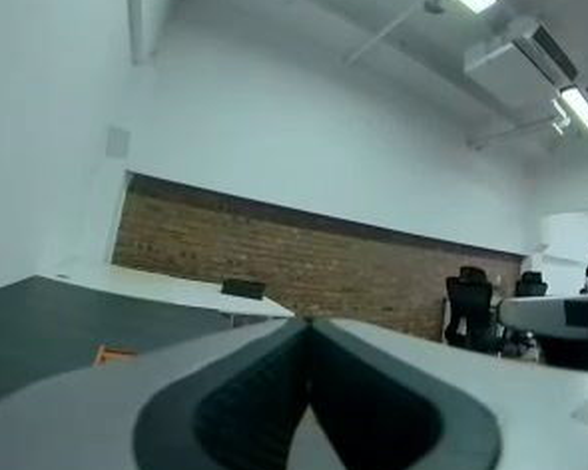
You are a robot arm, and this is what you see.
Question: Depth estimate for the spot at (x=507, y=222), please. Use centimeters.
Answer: 361 centimeters

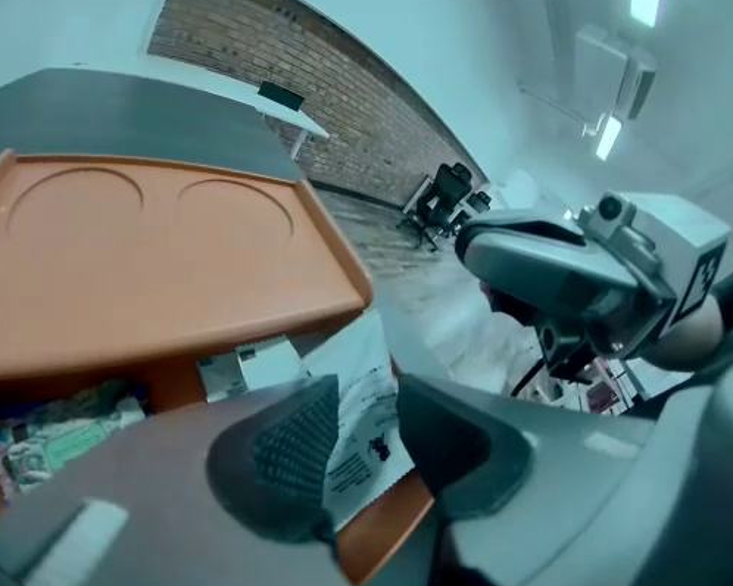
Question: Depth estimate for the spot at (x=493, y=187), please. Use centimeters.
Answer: 386 centimeters

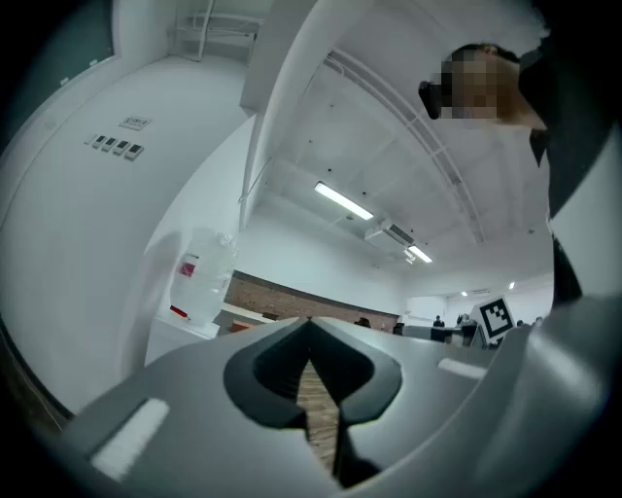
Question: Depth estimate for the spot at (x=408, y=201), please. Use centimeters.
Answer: 246 centimeters

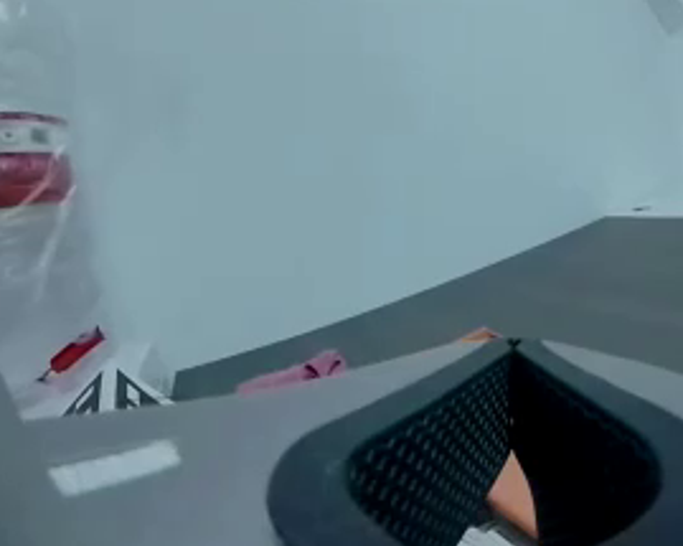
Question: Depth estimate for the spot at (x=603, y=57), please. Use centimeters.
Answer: 90 centimeters

